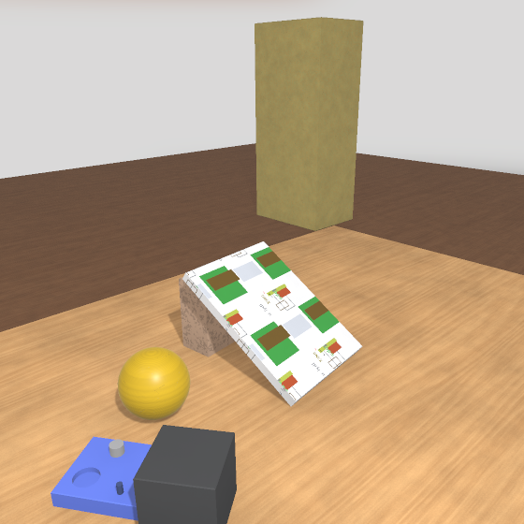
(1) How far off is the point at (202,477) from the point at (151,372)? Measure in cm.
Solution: 11 cm
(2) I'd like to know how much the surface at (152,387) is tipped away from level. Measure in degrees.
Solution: 64°
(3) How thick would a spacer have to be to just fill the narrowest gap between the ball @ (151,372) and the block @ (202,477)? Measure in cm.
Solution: 5 cm
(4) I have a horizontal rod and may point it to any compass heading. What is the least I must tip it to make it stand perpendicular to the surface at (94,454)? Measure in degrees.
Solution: 90°
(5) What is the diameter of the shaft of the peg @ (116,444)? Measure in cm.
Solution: 1 cm
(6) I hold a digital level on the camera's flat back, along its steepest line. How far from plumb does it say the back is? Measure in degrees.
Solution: 21°
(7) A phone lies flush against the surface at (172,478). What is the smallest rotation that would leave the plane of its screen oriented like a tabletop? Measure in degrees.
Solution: 2°
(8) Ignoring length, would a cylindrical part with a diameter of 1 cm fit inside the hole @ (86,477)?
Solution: Yes
